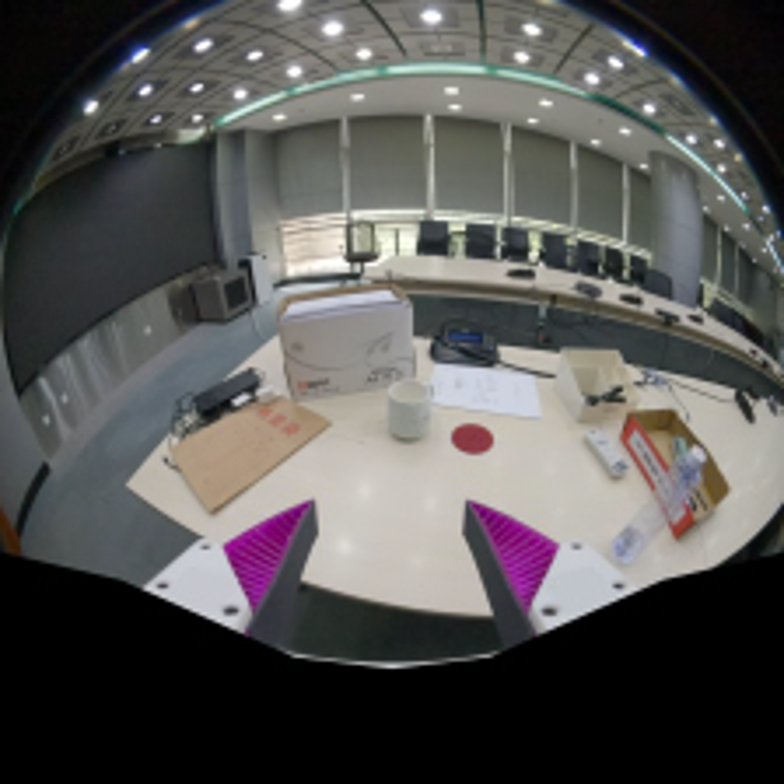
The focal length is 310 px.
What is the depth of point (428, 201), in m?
4.45
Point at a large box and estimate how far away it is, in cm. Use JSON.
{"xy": [348, 341], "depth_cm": 69.5}
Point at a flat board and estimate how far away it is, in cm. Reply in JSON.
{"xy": [246, 449], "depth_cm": 60.2}
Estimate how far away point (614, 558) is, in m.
0.35
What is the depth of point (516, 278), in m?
1.98
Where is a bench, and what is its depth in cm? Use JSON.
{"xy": [386, 491], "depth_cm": 52.5}
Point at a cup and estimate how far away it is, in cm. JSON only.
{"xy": [411, 414], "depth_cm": 58.8}
